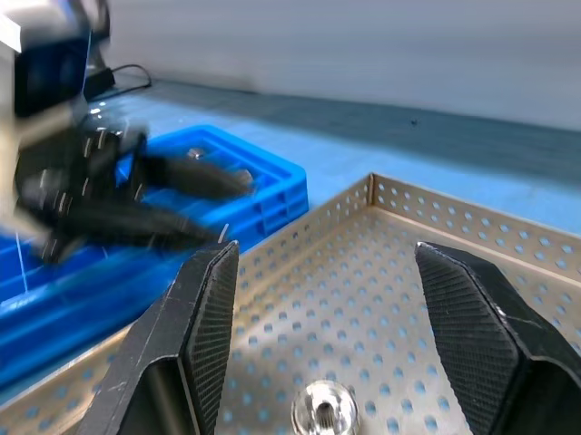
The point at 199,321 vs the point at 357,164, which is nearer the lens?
point at 199,321
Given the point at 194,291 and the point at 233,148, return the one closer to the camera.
point at 194,291
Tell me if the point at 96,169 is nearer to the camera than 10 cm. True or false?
False
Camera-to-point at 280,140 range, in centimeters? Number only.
57.1
